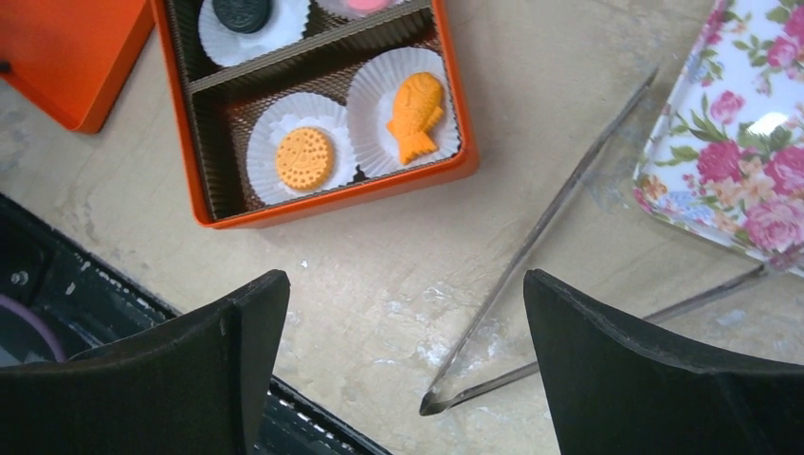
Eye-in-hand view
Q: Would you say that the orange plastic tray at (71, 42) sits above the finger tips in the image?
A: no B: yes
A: B
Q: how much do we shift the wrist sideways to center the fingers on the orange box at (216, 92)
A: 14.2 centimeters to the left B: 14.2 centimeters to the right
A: A
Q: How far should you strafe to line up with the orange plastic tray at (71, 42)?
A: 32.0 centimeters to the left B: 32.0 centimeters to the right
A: A
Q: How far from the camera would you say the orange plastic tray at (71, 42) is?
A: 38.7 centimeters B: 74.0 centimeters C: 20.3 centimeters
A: A
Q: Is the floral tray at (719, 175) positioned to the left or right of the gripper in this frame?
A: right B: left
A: A
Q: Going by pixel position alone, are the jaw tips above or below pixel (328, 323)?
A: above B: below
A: A
